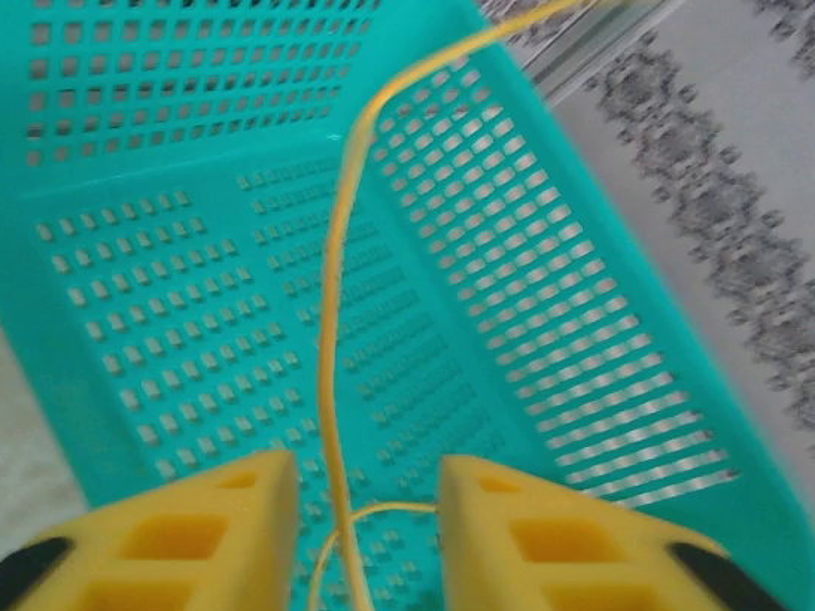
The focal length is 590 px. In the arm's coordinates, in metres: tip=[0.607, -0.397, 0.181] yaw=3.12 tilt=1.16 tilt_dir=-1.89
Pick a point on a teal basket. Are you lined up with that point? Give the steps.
Teal basket: at (133, 91)
Going straight down, the gripper lands at: (113, 579)
Gap right in the image ≈ -0.048 m (measured parallel to the ground, though from here the point appears right of the landing spot)
Gap up in the image ≈ 0.164 m
Image right, in the arm's axes = (cos(yaw), sin(yaw)) = (cos(3.12), sin(3.12)) = (-1.000, 0.022)
Image up, in the arm's axes = (-sin(yaw), cos(yaw)) = (-0.022, -1.000)
Move = gap right × image right + gap up × image up = -0.048 × (-1.000, 0.022) + 0.164 × (-0.022, -1.000) = (0.044, -0.165) m
New position = tip + move = (0.607, -0.397) + (0.044, -0.165) = (0.651, -0.562) m
Distance to move = √(0.044² + (-0.165)²) = 0.171 m
Lined up (within 0.02 m)? 0.171 ≥ 0.02, so no
